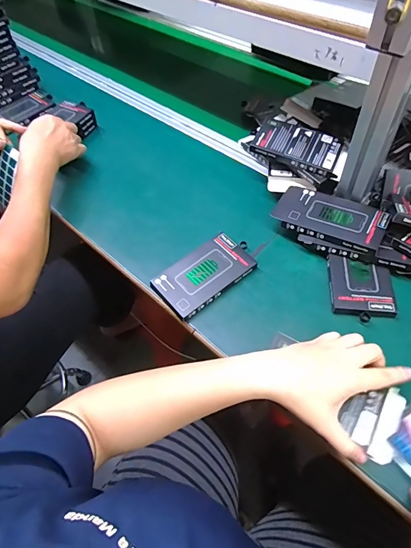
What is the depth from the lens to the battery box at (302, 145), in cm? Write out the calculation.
Edges: (257, 131), (337, 160)
Physical span across the line of sight: about 13.6 cm
Span in pixels = sqrt((337 - 257)^2 + (160 - 131)^2) = 85 px
Focal length: about 360 px
Distance = focal length * physical span / span in pixels = 360 * 13.6 / 85 = 57.6 cm
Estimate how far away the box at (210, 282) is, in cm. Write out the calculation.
Edges: (166, 303), (245, 242)
Physical span across the line of sight: about 14.2 cm
Span in pixels = sqrt((245 - 166)^2 + (303 - 242)^2) = 100 px
Distance = focal length * physical span / span in pixels = 360 * 14.2 / 100 = 51.1 cm
